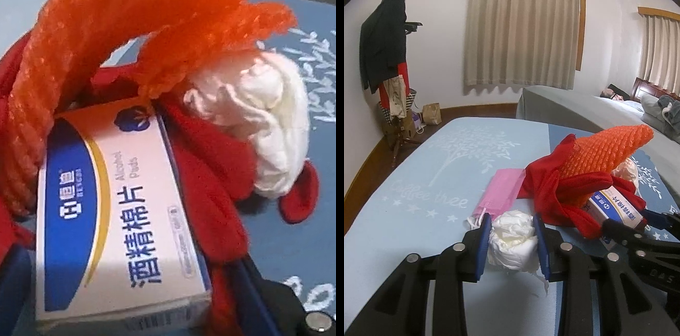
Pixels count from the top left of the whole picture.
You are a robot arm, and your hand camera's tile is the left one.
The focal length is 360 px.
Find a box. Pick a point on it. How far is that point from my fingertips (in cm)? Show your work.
Where the fingertips would meet: pixel (131, 260), depth ≈ 12.9 cm
Box: pixel (118, 222), depth ≈ 12.0 cm
Ahead = object depth − fingertip depth = 12.0 − 12.9 = -0.9 cm
Right of the fingertips ≈ -0.4 cm
Down from the fingertips ≈ -1.6 cm
Straight-line distance = √(ahead² + right² + down²) = √((-0.9)² + (-0.4)² + (-1.6)²) = 1.9 cm
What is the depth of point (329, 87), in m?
0.204
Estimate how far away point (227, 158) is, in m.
0.124
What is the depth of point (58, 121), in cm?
16.0
